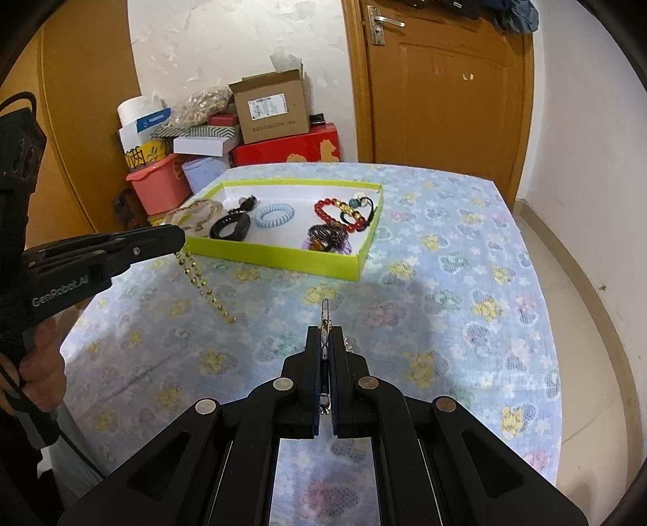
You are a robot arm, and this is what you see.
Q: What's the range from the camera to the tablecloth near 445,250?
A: The distance from the camera to the tablecloth near 445,250 is 25.5 centimetres.
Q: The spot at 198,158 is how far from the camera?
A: The depth of the spot at 198,158 is 76.0 centimetres.
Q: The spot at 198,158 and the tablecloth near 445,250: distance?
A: The spot at 198,158 and the tablecloth near 445,250 sit about 86.8 centimetres from each other.
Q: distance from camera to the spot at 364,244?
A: The distance between the lens and the spot at 364,244 is 23.2 centimetres.
